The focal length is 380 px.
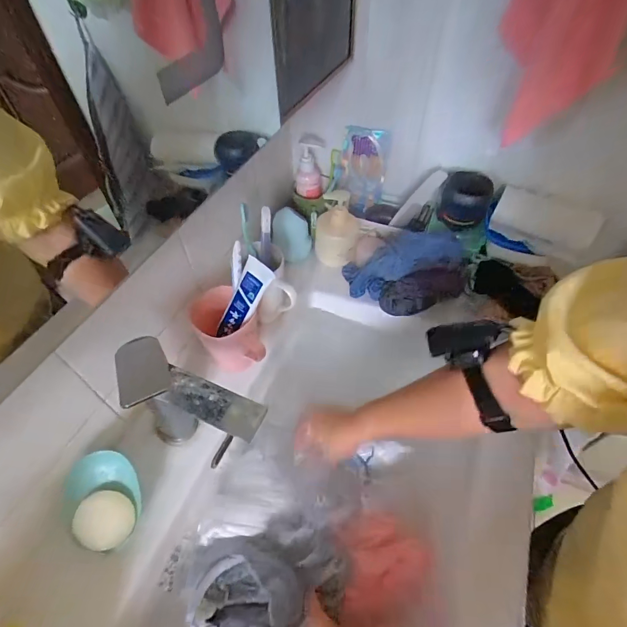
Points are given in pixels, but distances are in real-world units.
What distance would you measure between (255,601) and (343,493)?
6.36 inches

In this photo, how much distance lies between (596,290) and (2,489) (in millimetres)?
594

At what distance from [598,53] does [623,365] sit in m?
0.370

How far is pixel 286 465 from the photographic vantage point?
0.538 m

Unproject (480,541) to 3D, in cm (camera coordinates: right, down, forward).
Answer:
(20.6, 28.1, 46.4)

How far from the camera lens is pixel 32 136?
0.495 metres

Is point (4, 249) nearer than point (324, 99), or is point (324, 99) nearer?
point (4, 249)

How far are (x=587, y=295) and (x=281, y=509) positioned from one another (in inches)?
16.95

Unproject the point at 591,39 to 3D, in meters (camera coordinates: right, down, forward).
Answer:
(0.300, -0.295, 0.406)

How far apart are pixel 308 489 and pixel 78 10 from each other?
2.972 ft

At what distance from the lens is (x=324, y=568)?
45.2cm

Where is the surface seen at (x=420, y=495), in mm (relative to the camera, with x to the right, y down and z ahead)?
(145, 248, 512)

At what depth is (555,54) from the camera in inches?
16.68

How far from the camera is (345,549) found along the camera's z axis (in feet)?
1.538

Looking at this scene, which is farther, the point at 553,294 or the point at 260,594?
the point at 260,594

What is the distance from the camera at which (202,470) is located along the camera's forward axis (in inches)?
20.02

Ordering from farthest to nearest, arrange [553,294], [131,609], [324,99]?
[324,99] → [131,609] → [553,294]

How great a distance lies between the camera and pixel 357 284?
0.656m

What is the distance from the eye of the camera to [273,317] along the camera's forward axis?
63.7cm

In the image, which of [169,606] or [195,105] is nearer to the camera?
[169,606]

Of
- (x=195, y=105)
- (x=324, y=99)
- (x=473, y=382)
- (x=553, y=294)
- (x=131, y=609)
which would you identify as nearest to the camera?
(x=553, y=294)

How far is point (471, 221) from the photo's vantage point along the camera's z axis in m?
0.609

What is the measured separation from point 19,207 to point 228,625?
561 mm
